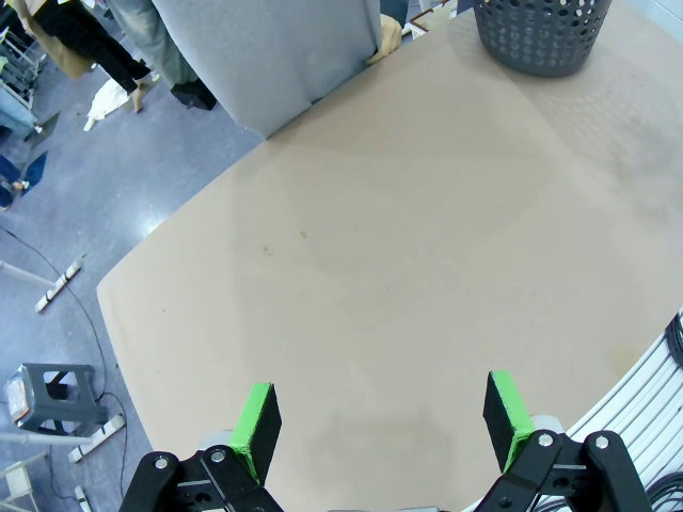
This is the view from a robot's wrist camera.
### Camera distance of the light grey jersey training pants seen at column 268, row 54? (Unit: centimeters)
Around 45.7 centimeters.

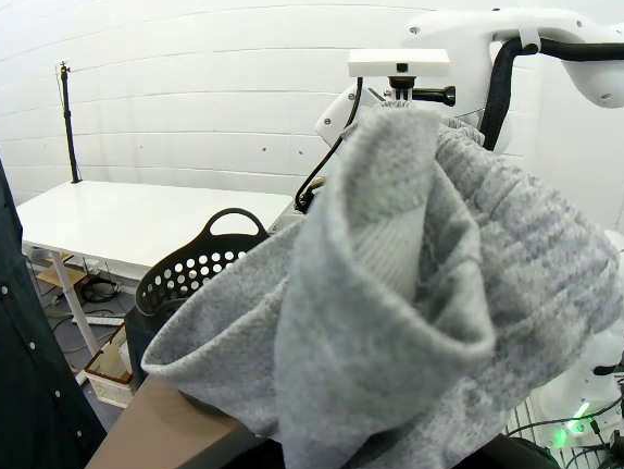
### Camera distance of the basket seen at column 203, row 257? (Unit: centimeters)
Around 63.6 centimeters.

